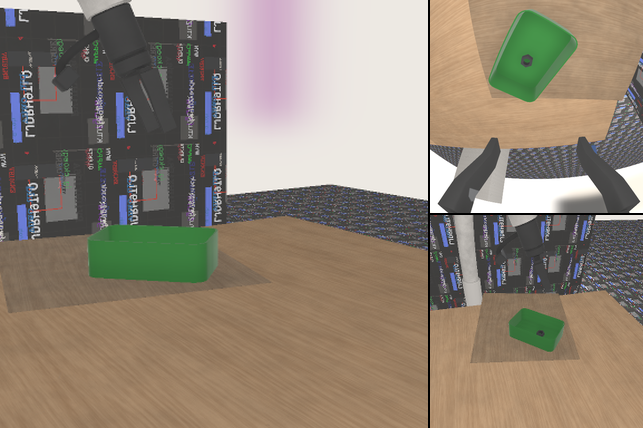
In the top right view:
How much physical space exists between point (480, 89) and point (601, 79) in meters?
0.358

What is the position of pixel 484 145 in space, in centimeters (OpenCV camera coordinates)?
(-28.7, 21.8, 64.9)

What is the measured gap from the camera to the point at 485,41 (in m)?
0.260

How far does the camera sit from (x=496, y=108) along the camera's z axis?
423 millimetres

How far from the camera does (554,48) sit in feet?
0.878

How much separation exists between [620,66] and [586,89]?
0.393 ft

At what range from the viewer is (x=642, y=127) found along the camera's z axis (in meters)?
1.690

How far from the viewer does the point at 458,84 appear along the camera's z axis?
1.160 feet

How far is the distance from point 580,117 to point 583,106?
54 millimetres

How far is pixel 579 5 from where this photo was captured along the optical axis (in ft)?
0.633

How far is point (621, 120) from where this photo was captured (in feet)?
5.188

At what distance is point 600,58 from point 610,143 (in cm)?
233.9

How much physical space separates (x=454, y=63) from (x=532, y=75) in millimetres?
227

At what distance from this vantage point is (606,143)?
81.56 inches

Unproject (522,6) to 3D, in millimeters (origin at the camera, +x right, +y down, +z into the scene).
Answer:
(-30, -203, 205)

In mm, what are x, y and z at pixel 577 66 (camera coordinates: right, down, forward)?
(102, -100, 299)

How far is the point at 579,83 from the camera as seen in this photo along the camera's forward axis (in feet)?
1.099
